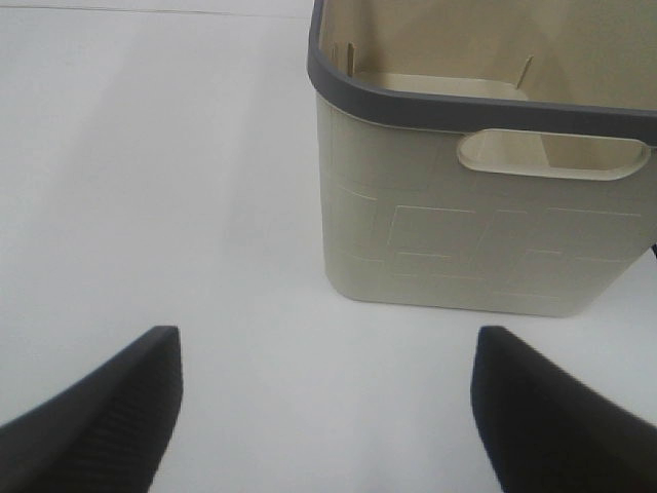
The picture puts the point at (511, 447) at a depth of 4.0 inches.
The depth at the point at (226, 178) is 19.1 inches.
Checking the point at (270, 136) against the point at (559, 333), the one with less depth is the point at (559, 333).
